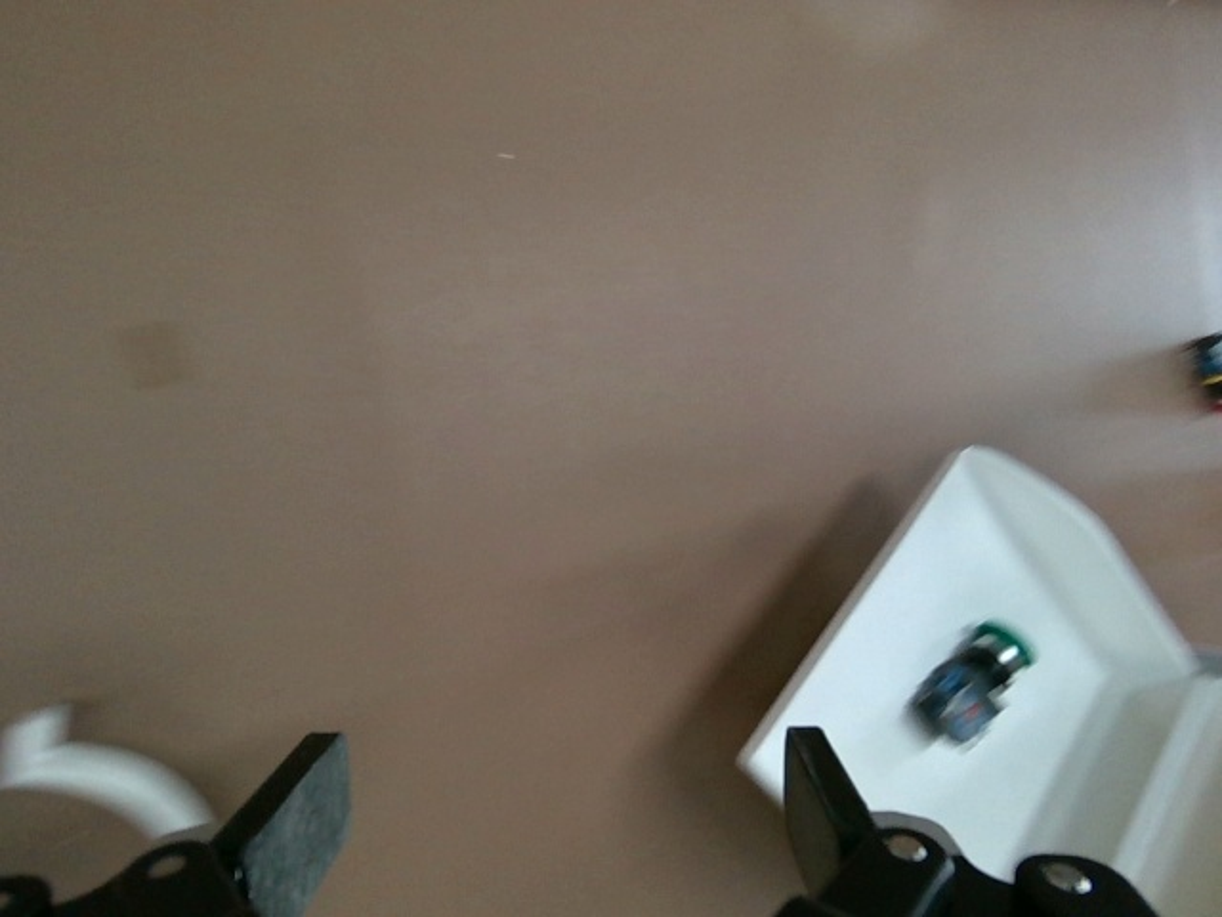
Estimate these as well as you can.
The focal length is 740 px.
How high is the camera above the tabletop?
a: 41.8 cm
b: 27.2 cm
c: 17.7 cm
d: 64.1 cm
a
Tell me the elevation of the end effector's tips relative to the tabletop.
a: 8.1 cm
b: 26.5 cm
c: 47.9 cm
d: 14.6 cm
b
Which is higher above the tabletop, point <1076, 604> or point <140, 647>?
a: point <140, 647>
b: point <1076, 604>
b
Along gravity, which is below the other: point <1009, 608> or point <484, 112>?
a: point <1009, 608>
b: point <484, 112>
b
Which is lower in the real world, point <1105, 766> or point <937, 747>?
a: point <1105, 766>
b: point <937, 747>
b
